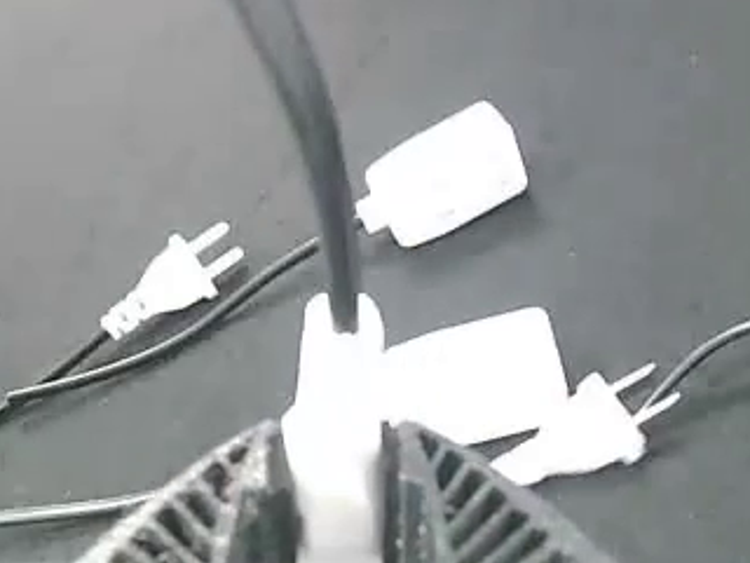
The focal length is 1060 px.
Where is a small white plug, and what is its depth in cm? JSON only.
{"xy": [591, 435], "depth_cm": 27.5}
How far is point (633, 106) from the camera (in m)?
0.373
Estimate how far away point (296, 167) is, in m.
0.409
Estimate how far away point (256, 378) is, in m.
0.335
